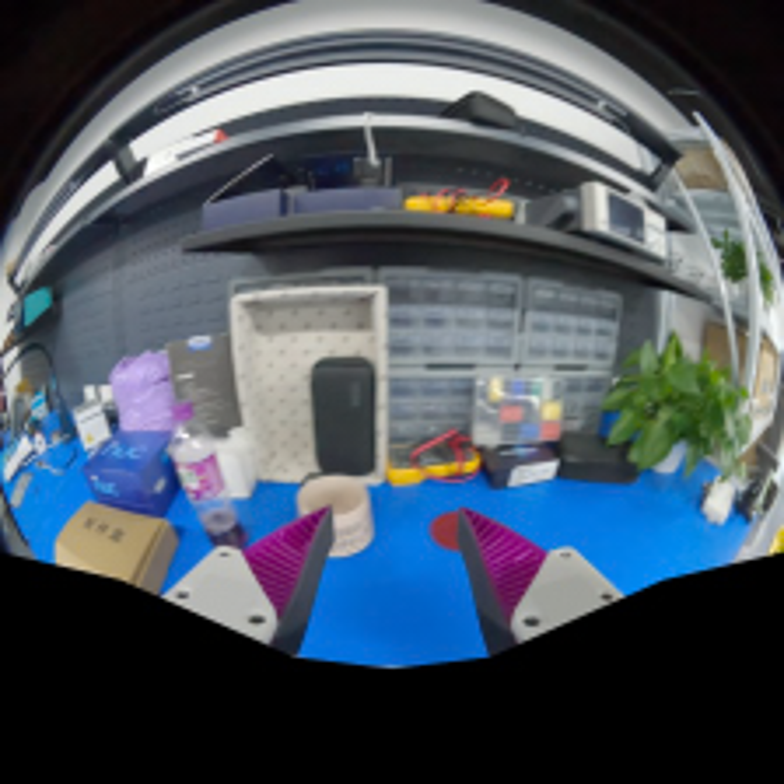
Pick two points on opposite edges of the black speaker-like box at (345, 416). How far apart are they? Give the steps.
Real span: about 10.0 cm
Edges: (313, 416), (372, 416)
Apparent span = 372 - 313 = 59 px
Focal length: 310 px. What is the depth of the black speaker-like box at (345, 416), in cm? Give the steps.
Depth = focal length * real span / apparent span = 310 * 10.0 / 59 = 52.5 cm
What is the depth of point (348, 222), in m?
0.359
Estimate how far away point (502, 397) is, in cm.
56.1
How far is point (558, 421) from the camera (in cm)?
56.8
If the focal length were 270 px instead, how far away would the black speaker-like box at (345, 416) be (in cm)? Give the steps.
Depth = focal length * real span / apparent span = 270 * 10.0 / 59 = 45.8 cm
